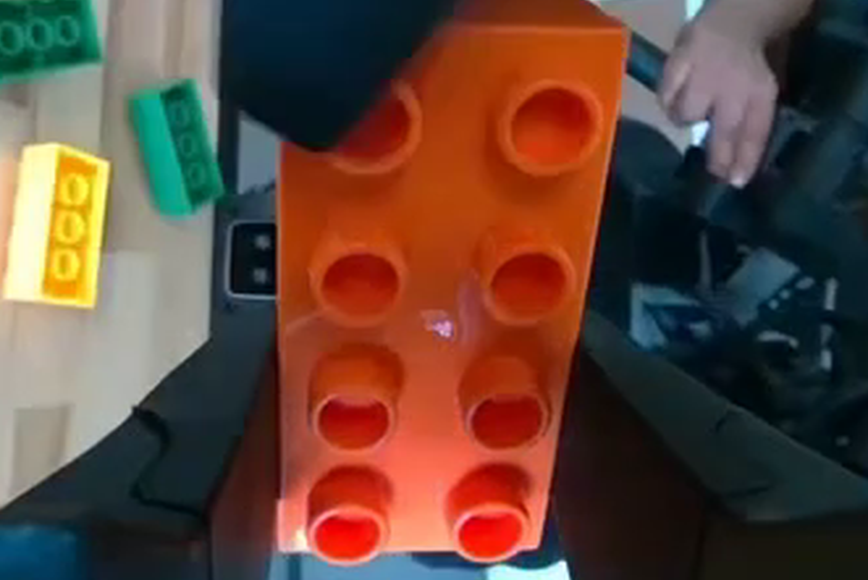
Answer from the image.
the yellow block near (x=56, y=203) measured length (millimetres) = 66
true width of the yellow block near (x=56, y=203) (millimetres) = 35
the yellow block near (x=56, y=203) camera range (millimetres) = 355
